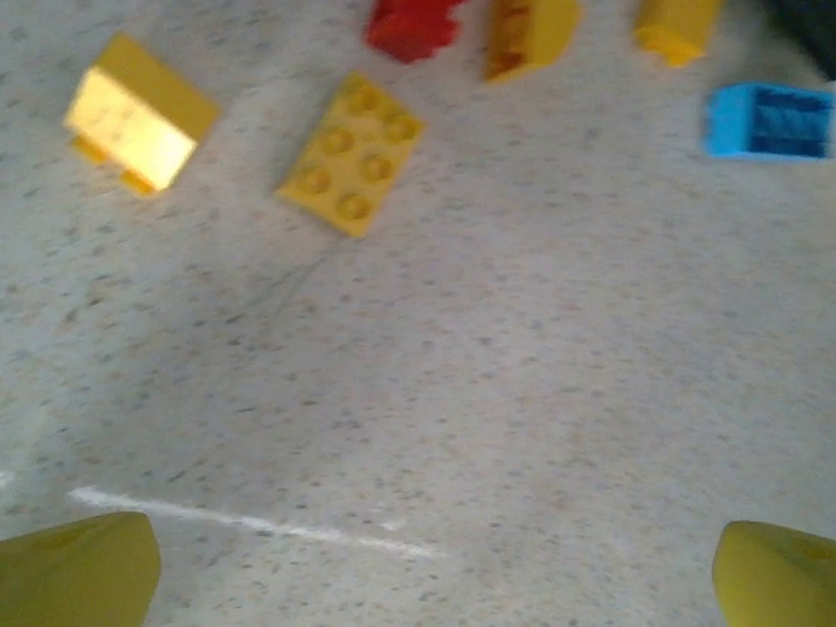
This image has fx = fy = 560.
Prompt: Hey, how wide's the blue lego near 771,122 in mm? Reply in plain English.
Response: To fit around the blue lego near 771,122, the fingers should spread 34 millimetres.

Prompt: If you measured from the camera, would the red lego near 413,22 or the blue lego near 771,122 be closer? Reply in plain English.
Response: The red lego near 413,22 and the blue lego near 771,122 differ in depth, and the closer of them is the red lego.

